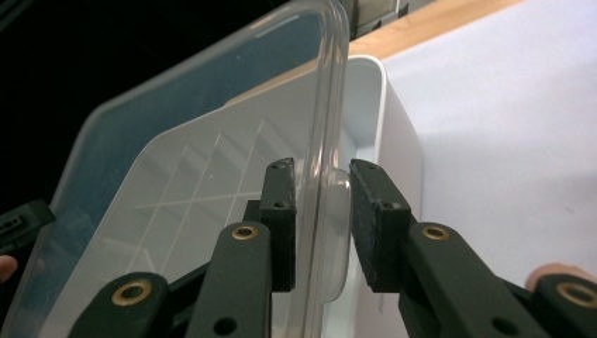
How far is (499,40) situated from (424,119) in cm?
8.2

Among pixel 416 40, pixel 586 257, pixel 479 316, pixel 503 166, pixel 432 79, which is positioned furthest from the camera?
pixel 416 40

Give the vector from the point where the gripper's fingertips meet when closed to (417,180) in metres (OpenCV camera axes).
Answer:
(0.067, 0.001, 0.082)

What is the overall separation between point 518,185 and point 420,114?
0.296 feet

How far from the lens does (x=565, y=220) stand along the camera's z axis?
0.147 m

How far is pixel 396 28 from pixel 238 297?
368mm

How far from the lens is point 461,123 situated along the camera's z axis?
211mm

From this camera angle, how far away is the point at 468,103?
21.7 cm

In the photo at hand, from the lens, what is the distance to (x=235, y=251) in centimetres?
6.4

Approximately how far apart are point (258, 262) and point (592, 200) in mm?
170

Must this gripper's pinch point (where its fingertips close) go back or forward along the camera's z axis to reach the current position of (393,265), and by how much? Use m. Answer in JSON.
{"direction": "back", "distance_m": 0.038}

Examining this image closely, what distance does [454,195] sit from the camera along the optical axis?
0.615 ft

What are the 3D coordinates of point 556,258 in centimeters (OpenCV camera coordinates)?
(12.1, 4.2, 14.1)

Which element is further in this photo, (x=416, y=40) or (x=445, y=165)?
(x=416, y=40)

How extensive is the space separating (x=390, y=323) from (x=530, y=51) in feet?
0.676

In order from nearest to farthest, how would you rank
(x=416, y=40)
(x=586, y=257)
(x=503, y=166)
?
(x=586, y=257) → (x=503, y=166) → (x=416, y=40)

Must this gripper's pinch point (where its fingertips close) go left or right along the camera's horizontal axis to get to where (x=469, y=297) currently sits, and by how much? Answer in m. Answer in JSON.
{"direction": "right", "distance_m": 0.020}

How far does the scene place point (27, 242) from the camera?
27.7 centimetres

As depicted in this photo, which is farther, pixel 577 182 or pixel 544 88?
pixel 544 88

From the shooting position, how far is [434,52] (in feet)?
0.872

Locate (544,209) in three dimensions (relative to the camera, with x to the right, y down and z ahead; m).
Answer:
(0.125, 0.021, 0.154)

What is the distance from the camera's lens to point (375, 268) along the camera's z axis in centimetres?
7.6

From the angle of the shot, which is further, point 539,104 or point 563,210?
point 539,104

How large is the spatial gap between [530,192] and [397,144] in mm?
75

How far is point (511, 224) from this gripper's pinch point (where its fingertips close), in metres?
0.116

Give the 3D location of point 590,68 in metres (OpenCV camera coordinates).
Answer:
(0.171, -0.059, 0.178)

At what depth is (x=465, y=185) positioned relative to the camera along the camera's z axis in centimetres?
18.6
